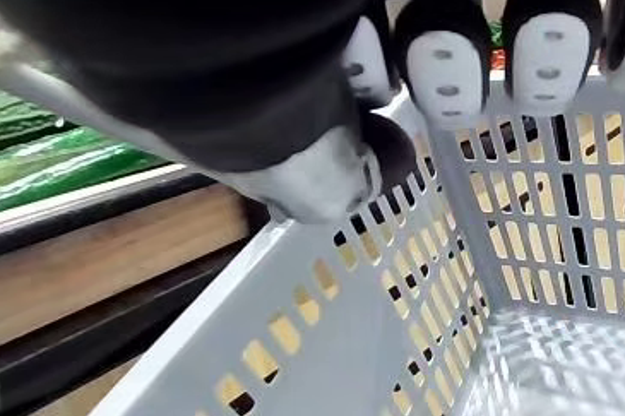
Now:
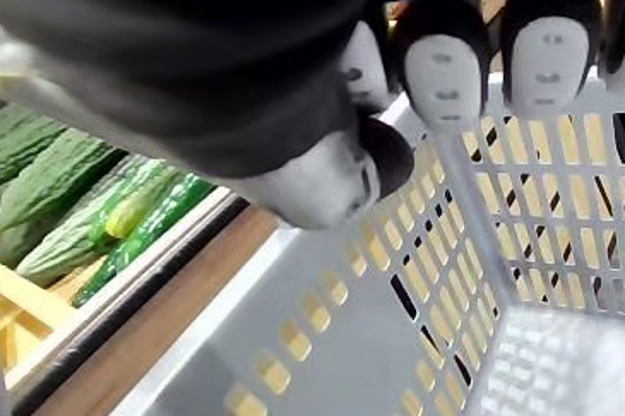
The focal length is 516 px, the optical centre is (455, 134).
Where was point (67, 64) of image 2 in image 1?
on the gripper
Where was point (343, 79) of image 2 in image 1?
on the gripper
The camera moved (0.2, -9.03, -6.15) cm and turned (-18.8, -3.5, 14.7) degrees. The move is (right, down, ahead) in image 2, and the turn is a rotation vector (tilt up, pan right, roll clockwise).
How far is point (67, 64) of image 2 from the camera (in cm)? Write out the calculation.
In image 1: it moves with the camera, so can't triangulate
Depth by eye: about 6.0 cm
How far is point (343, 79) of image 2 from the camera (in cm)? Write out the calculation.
In image 1: it moves with the camera, so can't triangulate
Depth by eye: about 8.4 cm
